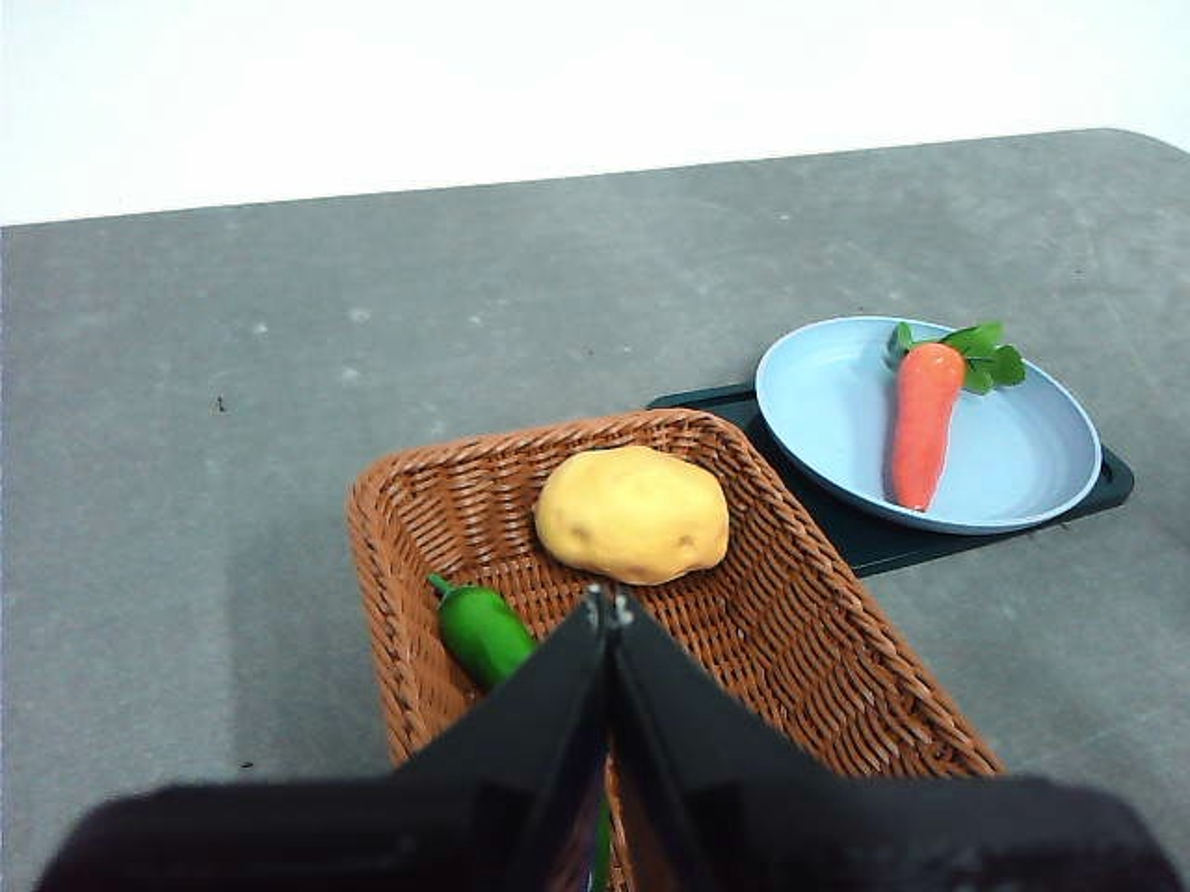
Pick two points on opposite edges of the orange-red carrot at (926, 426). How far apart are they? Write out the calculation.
True size ≈ 3.0 cm
Opposite edges: (897, 419), (947, 431)
Apparent size = √((947 - 897)² + (431 - 419)²) = 51 px
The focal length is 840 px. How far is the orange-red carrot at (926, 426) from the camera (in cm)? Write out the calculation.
Depth = focal length × true size / apparent size = 840 × 3.0 / 51 = 49.4 cm
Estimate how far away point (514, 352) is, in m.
0.582
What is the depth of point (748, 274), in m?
0.693
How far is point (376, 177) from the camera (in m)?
0.746
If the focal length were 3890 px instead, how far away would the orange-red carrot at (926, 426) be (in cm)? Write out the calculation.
Depth = focal length × true size / apparent size = 3890 × 3.0 / 51 = 228.8 cm
